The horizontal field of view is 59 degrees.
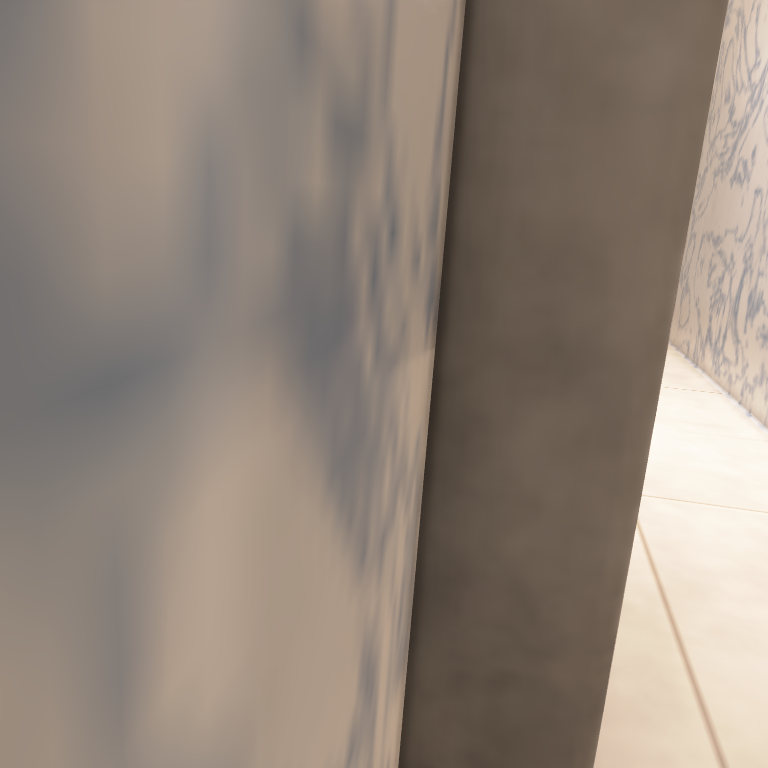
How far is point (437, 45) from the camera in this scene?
254 mm

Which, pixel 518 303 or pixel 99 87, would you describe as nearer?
pixel 99 87

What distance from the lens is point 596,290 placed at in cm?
33.9

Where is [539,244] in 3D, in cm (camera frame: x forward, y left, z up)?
(34.0, -7.8, 7.0)

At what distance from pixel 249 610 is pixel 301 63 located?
9.5 cm

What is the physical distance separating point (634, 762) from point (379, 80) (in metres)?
0.651

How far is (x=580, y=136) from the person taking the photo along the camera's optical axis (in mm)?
324

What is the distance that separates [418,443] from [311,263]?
21.5 cm

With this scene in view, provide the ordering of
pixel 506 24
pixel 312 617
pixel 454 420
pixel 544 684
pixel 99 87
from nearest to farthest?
pixel 99 87 → pixel 312 617 → pixel 506 24 → pixel 454 420 → pixel 544 684

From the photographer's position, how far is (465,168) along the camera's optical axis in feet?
1.110

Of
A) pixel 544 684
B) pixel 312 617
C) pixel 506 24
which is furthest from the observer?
pixel 544 684

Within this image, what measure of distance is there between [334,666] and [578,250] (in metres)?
0.230

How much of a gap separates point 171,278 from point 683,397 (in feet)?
6.723

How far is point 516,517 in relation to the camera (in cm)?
37.6

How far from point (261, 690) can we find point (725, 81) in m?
2.837

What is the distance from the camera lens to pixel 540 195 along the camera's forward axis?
1.096 feet

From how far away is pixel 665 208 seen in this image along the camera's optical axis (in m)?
0.325

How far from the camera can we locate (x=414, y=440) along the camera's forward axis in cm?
32.2

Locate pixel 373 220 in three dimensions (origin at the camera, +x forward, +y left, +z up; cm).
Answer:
(18.3, 0.3, 4.4)

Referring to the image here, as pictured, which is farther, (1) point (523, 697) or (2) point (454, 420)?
(1) point (523, 697)

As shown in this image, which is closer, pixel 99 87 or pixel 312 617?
pixel 99 87

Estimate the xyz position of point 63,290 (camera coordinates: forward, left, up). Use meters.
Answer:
(0.062, 0.029, 0.008)

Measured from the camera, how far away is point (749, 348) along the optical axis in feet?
6.084
